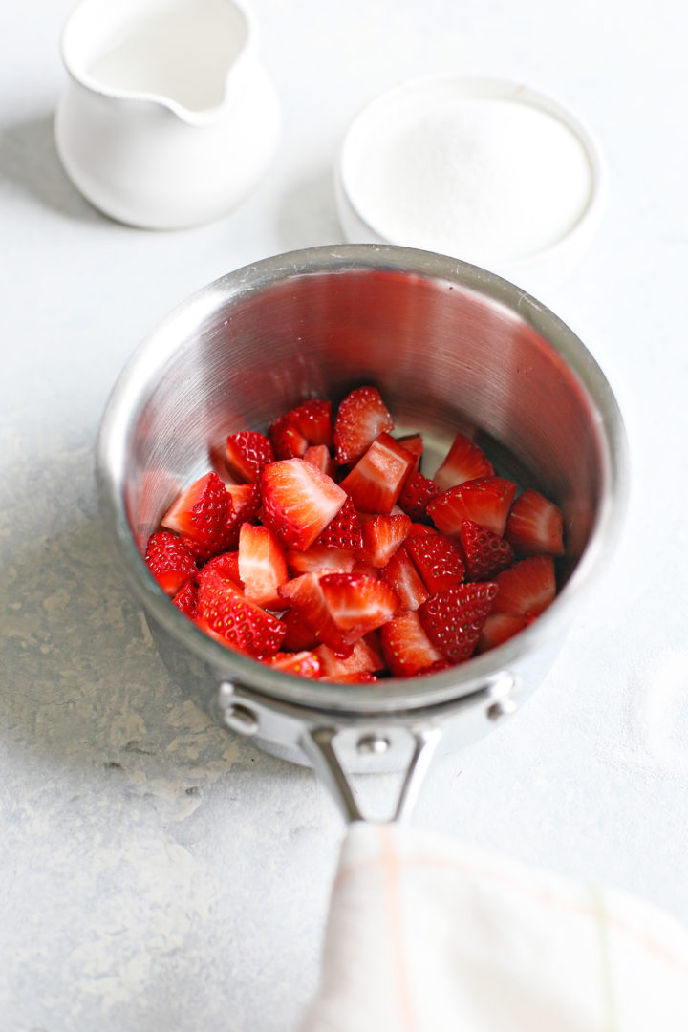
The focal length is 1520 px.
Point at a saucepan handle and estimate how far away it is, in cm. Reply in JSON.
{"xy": [342, 779], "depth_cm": 42.2}
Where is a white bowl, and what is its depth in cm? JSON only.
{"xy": [432, 178], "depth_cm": 55.7}
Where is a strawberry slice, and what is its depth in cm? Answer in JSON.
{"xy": [298, 501], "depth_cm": 48.9}
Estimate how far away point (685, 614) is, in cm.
52.3
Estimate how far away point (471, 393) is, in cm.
51.8
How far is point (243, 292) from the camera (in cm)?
47.8
